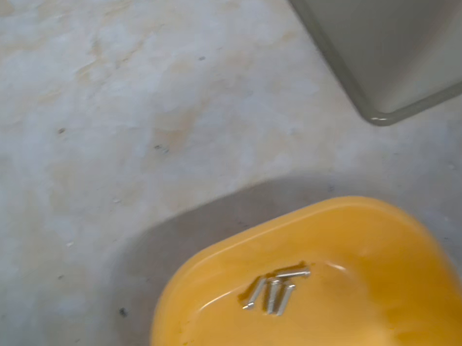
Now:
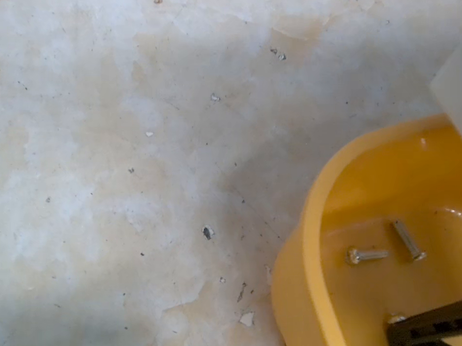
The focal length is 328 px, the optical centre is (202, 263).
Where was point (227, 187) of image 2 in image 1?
[134, 271]
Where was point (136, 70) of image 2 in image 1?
[53, 194]
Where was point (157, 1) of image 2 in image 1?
[61, 131]
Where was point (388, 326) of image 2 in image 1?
moved
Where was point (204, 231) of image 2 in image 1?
[121, 311]
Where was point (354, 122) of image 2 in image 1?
[229, 190]
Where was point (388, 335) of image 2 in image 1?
moved
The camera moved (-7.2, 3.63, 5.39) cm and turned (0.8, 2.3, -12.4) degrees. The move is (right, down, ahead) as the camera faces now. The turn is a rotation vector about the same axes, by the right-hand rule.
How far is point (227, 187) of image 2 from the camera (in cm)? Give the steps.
Match in image 1: (134, 271)
Lens distortion: small, but non-square pixels can throw off triangulation
Estimated depth ~ 17.9 cm
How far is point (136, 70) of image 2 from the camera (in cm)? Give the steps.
Match in image 1: (53, 194)
Lens distortion: small, but non-square pixels can throw off triangulation
Estimated depth ~ 19.2 cm
